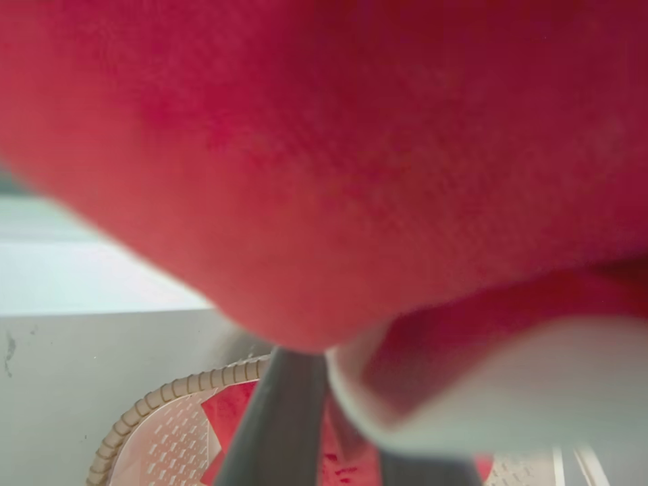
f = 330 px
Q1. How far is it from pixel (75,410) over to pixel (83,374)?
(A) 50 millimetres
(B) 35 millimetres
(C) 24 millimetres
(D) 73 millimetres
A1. (B)

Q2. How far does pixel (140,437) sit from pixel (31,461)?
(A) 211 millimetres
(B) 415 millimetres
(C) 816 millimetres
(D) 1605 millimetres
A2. (A)

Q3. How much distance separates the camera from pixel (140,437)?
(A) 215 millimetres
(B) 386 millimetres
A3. (A)

